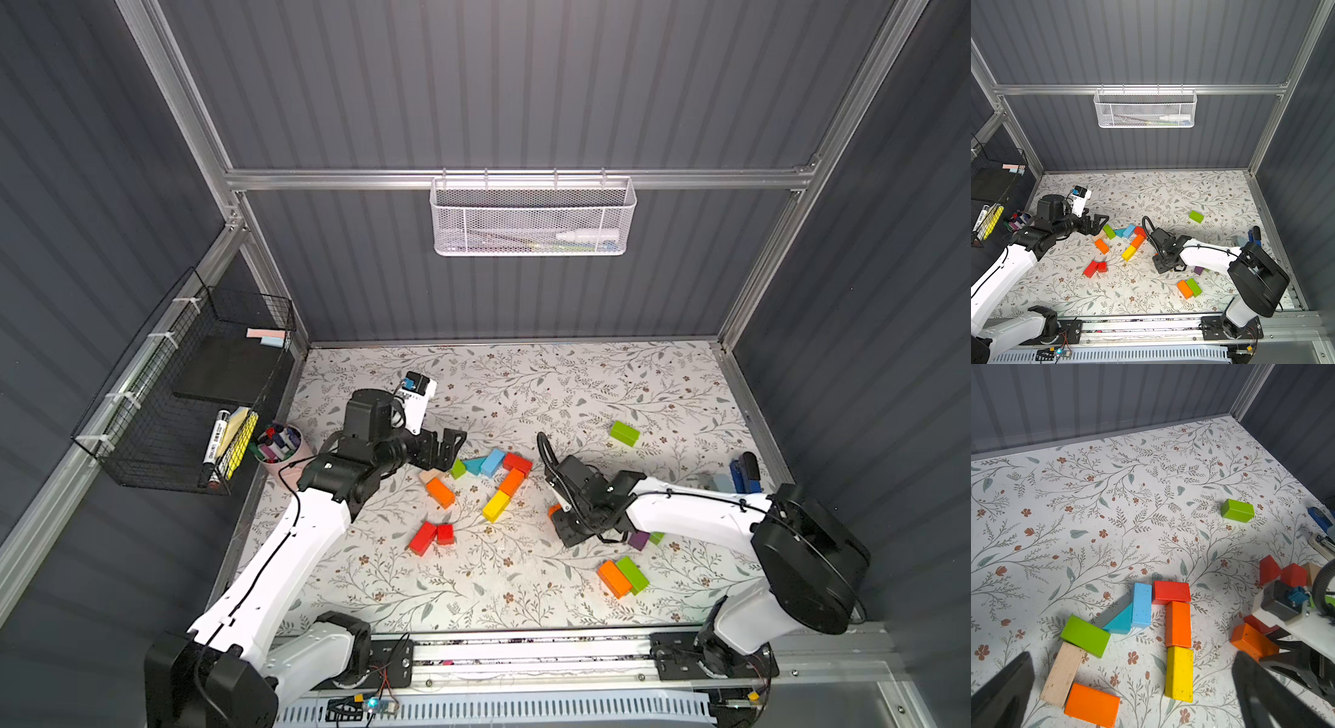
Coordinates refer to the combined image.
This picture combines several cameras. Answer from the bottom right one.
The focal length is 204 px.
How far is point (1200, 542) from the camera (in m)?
0.414
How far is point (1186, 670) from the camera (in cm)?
27.2
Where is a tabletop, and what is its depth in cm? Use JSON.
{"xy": [999, 540], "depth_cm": 33.2}
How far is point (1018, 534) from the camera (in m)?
0.343
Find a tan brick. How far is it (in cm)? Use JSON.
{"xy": [1063, 674], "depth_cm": 24.2}
